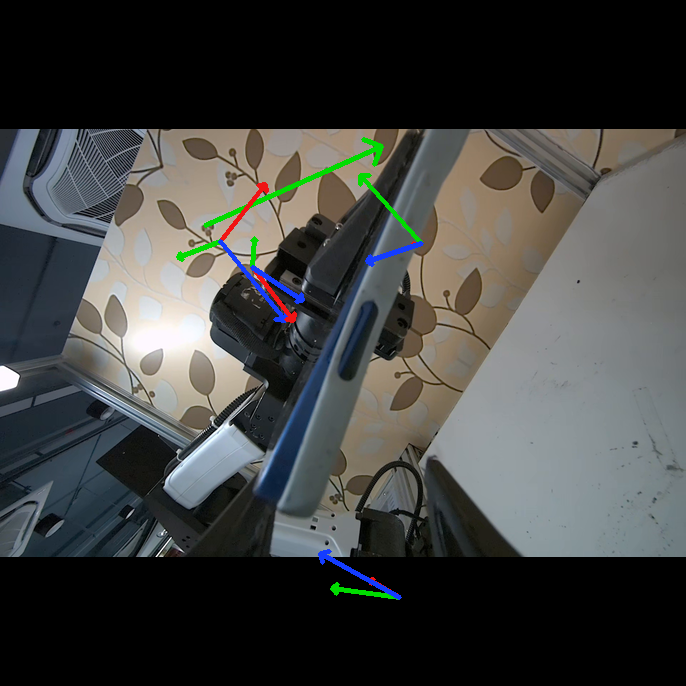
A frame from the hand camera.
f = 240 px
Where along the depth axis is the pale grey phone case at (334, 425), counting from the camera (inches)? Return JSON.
{"result_in": 2.6}
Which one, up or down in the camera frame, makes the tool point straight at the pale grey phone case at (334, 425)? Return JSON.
{"result": "up"}
